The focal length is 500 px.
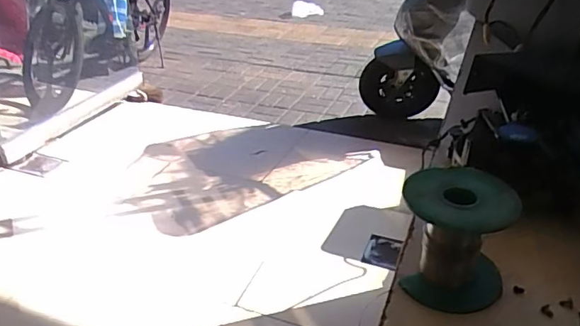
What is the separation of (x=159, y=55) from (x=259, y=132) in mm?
753

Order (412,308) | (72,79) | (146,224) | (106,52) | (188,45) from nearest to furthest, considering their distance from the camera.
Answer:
(412,308)
(146,224)
(72,79)
(106,52)
(188,45)

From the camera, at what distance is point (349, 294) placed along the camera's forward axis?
1.34 m

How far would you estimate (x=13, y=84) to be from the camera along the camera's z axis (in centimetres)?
204.4

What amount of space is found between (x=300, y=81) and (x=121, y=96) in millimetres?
850

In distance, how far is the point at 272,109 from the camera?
2.25 meters

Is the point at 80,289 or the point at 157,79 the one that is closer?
the point at 80,289

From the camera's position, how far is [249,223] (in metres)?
1.53

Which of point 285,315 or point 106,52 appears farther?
point 106,52

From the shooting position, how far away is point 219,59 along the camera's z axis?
2.56 m

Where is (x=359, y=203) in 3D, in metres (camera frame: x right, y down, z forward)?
(0.232, 0.135, 1.678)

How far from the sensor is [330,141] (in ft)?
6.68

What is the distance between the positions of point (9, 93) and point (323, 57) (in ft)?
4.77

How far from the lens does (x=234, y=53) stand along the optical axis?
260.6 cm

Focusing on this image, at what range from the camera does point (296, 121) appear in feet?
7.09

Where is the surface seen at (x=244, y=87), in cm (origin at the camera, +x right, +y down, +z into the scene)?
(-21.5, -35.6, 234.5)

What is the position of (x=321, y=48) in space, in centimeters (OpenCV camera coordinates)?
(16.7, -60.3, 263.9)

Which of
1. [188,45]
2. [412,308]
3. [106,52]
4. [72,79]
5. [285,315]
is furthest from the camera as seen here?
[188,45]

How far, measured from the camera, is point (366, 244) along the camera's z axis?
4.798 feet

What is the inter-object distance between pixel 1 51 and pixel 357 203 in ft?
5.22

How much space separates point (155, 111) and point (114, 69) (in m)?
0.38

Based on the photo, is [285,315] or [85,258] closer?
[285,315]

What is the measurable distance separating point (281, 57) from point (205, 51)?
0.40 meters
